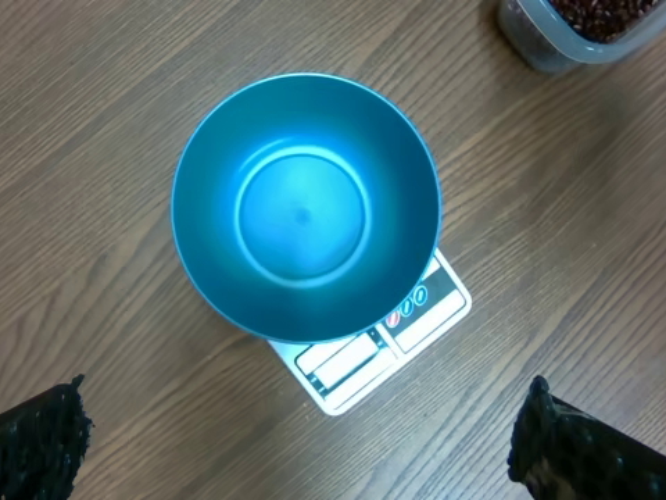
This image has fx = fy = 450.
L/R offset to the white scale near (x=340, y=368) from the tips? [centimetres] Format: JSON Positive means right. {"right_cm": 2.7}
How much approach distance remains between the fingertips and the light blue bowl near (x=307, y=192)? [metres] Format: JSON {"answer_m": 0.256}
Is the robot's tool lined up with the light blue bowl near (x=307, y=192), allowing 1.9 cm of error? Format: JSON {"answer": false}
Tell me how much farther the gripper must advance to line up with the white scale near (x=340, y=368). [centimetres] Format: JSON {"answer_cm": 21.3}
